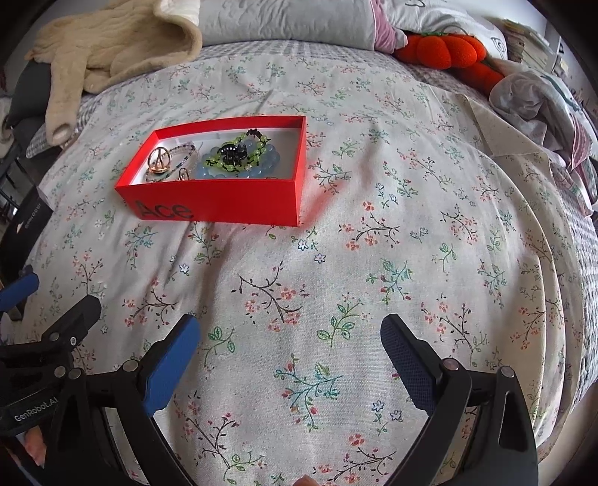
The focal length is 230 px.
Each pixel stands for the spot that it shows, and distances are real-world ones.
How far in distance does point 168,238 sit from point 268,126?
151mm

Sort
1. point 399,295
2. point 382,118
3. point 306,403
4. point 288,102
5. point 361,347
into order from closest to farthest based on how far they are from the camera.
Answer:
point 306,403
point 361,347
point 399,295
point 382,118
point 288,102

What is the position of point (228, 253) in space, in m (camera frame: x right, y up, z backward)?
(-0.055, 0.000, -0.192)

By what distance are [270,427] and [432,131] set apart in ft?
1.43

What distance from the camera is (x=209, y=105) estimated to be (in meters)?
0.35

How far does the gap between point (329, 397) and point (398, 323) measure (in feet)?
0.27

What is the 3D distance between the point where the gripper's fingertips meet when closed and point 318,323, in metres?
0.04

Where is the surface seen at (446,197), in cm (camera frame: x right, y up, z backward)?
(18.2, 6.5, -22.2)

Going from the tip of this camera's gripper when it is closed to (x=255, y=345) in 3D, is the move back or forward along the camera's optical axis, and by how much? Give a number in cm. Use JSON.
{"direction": "forward", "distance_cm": 2.4}

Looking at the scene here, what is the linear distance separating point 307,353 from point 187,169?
19.8 cm

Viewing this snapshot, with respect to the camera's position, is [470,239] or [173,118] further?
[173,118]

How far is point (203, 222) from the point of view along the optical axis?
0.706 feet

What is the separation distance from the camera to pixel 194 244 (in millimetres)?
205

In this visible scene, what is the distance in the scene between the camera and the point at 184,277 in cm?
18.9

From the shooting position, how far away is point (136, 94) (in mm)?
385

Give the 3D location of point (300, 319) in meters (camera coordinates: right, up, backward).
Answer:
(0.006, -0.049, -0.165)

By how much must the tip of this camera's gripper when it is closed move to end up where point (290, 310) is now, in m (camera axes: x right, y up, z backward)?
(-0.003, -0.006, -0.039)

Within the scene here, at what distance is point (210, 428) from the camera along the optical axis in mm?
118

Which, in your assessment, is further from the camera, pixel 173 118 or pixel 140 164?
pixel 173 118

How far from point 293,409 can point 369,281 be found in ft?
0.38

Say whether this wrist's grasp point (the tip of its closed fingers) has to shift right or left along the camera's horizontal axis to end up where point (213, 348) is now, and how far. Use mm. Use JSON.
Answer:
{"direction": "left", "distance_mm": 58}

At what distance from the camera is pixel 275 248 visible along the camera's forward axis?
0.19 metres

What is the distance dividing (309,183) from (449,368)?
0.673 ft

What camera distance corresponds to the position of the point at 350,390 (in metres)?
0.14

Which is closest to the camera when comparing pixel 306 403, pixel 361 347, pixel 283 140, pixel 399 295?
pixel 306 403

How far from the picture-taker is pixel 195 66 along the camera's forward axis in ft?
1.19

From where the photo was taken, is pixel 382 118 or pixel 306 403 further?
pixel 382 118
